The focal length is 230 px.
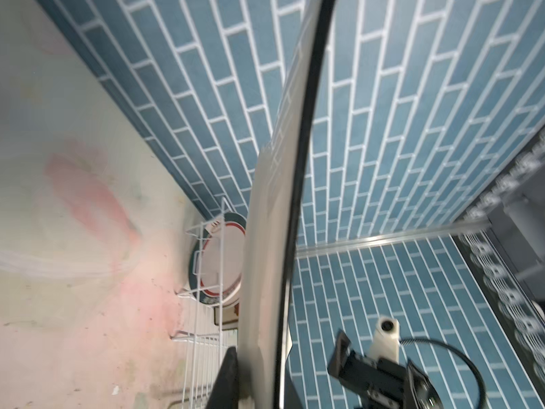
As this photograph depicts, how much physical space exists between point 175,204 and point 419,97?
0.538 meters

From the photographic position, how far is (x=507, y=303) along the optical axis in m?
0.749

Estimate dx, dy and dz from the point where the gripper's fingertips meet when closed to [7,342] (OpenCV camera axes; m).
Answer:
(-0.236, 0.061, 0.090)

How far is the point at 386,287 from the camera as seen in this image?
0.831 m

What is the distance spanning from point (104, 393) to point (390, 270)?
870 millimetres

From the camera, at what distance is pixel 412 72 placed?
425mm

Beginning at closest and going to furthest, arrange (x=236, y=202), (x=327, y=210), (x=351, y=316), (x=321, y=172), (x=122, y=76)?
(x=122, y=76) < (x=321, y=172) < (x=236, y=202) < (x=327, y=210) < (x=351, y=316)

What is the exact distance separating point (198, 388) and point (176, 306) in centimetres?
18.3

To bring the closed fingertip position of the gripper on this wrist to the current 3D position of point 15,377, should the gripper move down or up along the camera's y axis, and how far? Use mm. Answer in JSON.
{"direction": "down", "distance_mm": 93}

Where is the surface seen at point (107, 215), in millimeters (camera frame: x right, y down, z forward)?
(-248, 16, 323)

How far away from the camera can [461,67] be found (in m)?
0.432

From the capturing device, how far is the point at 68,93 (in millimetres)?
299

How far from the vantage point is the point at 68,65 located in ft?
1.005

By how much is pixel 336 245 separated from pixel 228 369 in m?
0.892

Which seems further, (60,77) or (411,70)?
(411,70)

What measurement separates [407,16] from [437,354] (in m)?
0.823

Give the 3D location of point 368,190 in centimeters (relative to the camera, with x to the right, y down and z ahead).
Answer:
(26.6, -3.4, 67.9)

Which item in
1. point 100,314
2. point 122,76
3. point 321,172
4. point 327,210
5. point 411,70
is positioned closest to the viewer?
point 100,314

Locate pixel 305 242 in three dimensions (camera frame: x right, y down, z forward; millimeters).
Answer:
(123, 142, 898)

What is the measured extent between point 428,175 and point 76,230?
30.15 inches

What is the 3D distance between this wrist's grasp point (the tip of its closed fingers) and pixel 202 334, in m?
0.530

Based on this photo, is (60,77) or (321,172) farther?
(321,172)

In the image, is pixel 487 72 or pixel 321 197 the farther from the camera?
pixel 321 197

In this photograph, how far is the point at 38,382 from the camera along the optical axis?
19.8cm

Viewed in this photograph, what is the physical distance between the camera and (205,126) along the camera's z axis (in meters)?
0.467

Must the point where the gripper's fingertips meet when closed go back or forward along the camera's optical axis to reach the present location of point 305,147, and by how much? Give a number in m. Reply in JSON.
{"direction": "back", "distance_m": 0.038}

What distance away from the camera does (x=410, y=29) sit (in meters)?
0.373
